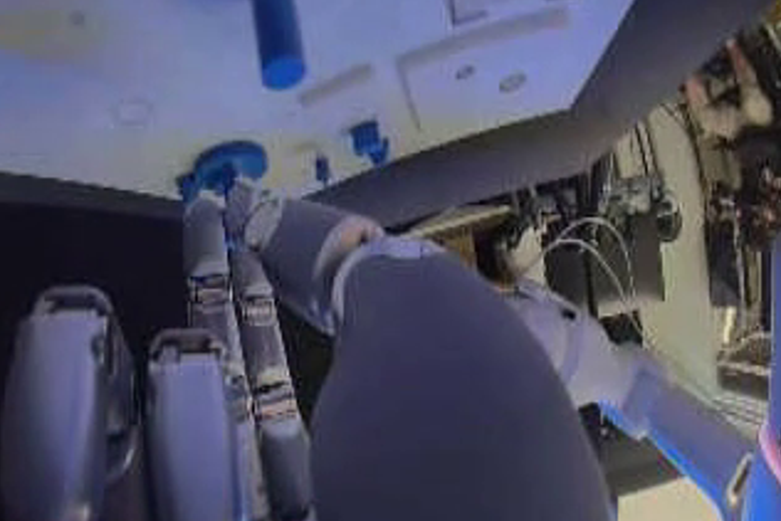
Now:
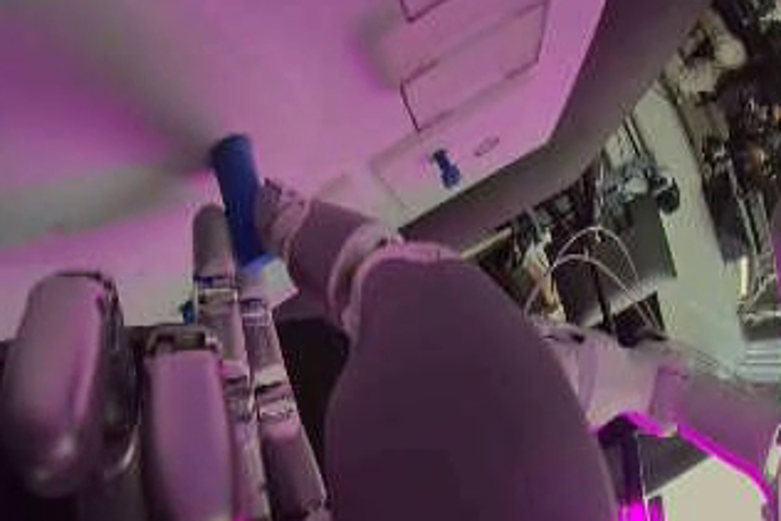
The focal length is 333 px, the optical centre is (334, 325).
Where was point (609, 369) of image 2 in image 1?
[593, 355]
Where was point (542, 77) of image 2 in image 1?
[577, 28]
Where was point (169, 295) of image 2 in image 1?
[169, 157]
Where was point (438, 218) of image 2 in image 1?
[448, 157]
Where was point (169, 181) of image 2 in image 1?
[198, 10]
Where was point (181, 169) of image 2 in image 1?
out of view
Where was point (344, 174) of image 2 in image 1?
[370, 66]
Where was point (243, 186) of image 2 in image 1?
[282, 8]
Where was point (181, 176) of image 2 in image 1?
[212, 8]
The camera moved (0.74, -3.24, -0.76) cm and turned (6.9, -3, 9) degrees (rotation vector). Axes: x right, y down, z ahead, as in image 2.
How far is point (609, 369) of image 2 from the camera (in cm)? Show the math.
Same point in image 1: (593, 355)
Lens distortion: too large to triangulate
Depth: about 32.7 cm
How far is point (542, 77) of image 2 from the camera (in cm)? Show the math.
Same point in image 1: (577, 28)
Lens distortion: too large to triangulate
Depth: about 17.1 cm
